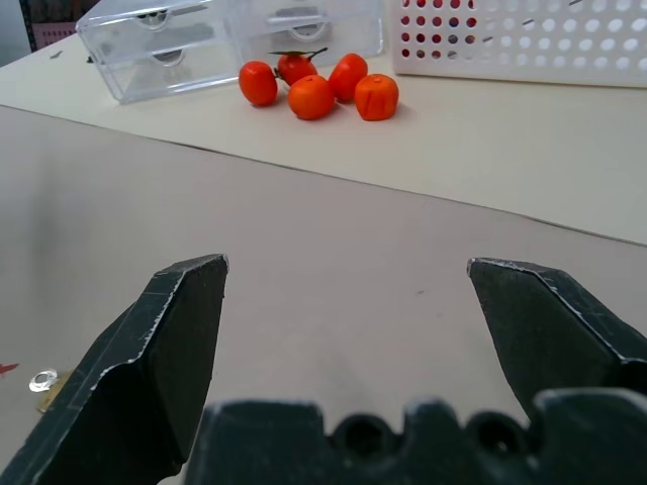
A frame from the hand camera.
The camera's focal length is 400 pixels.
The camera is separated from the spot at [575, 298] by 6.9 cm.
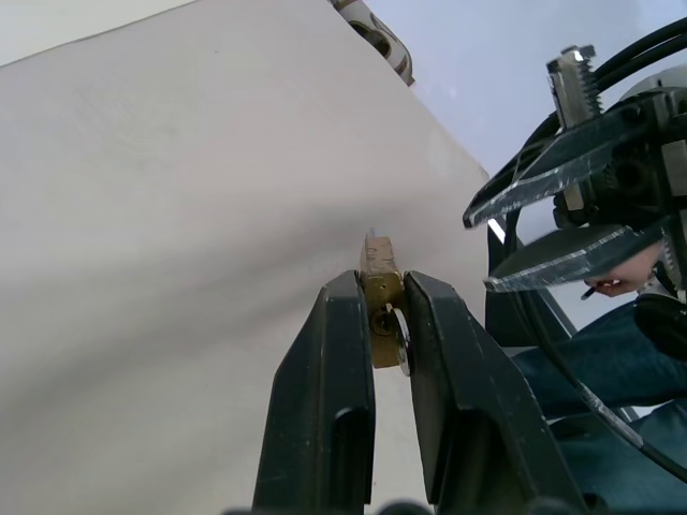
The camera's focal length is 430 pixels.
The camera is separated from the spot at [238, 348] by 21.6 cm.
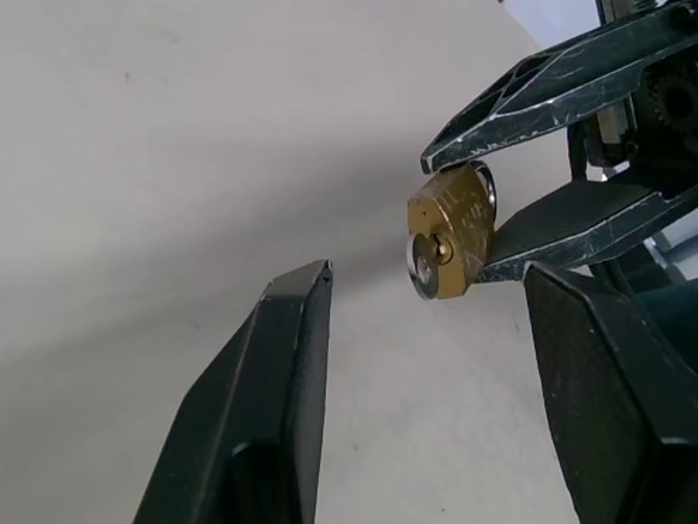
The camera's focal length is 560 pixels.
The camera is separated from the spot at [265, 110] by 28.1 cm.
